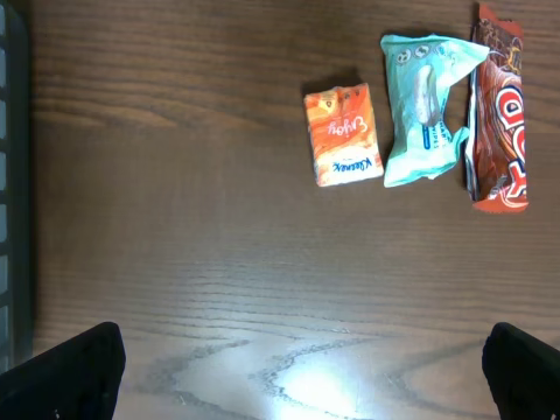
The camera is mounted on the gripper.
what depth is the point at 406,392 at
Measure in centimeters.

approximately 32.7 centimeters

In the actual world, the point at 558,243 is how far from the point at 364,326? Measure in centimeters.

approximately 18.9 centimeters

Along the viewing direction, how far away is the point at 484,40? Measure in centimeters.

approximately 29.7 centimeters

